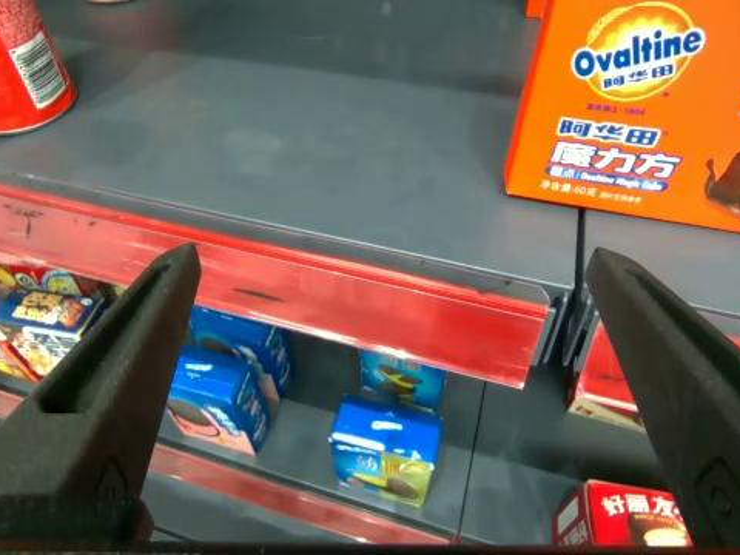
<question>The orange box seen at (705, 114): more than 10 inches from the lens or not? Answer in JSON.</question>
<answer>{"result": false}</answer>
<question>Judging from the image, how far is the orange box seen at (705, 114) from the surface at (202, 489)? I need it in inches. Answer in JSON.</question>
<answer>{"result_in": 25.7}</answer>
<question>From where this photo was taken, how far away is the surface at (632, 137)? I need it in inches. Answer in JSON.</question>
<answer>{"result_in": 7.9}</answer>
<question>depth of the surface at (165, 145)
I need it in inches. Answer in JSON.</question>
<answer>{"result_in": 11.0}</answer>
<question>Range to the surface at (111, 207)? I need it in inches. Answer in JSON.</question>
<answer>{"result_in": 10.0}</answer>
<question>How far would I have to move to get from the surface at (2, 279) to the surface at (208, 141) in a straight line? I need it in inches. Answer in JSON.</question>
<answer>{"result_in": 22.5}</answer>
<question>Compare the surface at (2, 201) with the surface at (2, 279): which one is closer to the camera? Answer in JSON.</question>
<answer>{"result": "surface at (2, 201)"}</answer>
